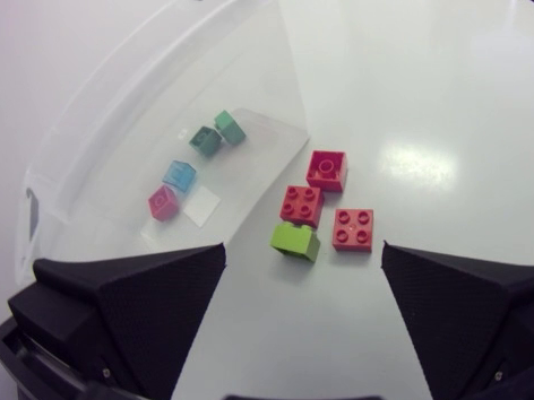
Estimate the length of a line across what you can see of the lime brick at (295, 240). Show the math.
Physical size ~ 2.4 cm
Endpoints: (291, 255), (300, 225)
Apparent size = sqrt((300 - 291)**2 + (255 - 225)**2) = 31 px
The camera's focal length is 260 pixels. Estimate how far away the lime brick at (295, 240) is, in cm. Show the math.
Depth = focal length * physical size / apparent size = 260 * 2.4 / 31 = 20.1 cm
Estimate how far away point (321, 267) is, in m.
0.212
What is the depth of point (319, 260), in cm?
21.5
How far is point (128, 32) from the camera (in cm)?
40.9
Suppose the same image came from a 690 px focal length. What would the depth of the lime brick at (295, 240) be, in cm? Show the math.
Depth = focal length * physical size / apparent size = 690 * 2.4 / 31 = 53.4 cm
